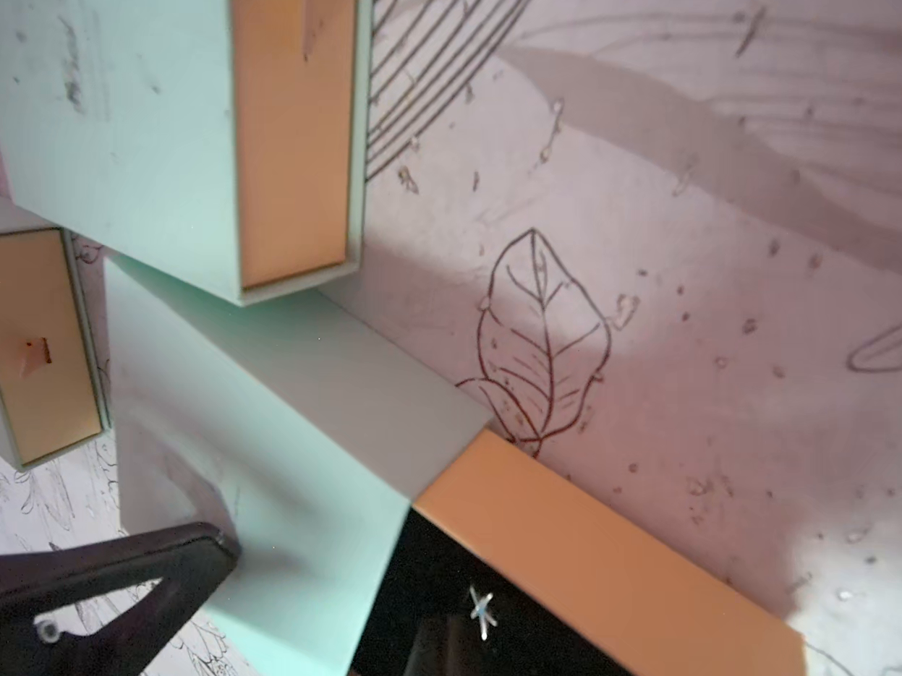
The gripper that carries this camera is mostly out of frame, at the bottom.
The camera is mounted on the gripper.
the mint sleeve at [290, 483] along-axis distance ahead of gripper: 0.020 meters
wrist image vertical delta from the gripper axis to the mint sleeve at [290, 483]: up 0.021 meters
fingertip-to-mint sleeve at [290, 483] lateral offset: left 0.034 meters
